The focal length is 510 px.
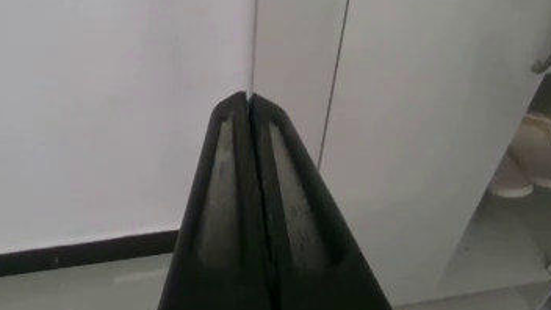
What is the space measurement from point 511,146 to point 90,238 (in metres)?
0.722

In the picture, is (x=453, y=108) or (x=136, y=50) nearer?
(x=453, y=108)

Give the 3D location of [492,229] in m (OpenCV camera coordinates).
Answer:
(0.379, 0.131, 0.965)

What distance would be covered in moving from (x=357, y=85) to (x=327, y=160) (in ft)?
0.311

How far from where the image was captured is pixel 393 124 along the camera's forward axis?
528 millimetres

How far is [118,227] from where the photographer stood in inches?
35.56

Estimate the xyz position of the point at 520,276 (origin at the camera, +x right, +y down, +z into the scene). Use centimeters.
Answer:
(40.3, 20.2, 91.5)

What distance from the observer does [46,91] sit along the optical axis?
2.212 ft

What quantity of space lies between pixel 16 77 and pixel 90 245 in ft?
1.218

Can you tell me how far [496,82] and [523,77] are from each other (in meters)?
0.029

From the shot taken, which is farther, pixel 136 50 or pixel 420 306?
pixel 420 306

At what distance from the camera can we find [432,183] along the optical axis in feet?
2.057

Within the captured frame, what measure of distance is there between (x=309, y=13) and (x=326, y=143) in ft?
0.419

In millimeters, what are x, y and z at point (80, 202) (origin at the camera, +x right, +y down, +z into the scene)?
(-333, 82, 835)

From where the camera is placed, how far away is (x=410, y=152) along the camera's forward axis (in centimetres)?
57.0

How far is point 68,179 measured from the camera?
2.600ft

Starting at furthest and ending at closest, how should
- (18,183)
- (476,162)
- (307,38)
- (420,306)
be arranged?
(420,306), (18,183), (476,162), (307,38)

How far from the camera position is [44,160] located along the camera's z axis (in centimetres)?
75.2

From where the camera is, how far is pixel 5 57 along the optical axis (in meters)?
0.623

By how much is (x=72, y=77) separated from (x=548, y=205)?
30.36 inches

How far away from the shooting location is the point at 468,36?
47.6cm

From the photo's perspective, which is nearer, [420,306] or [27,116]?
[27,116]

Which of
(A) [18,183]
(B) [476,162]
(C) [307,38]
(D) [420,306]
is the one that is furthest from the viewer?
(D) [420,306]
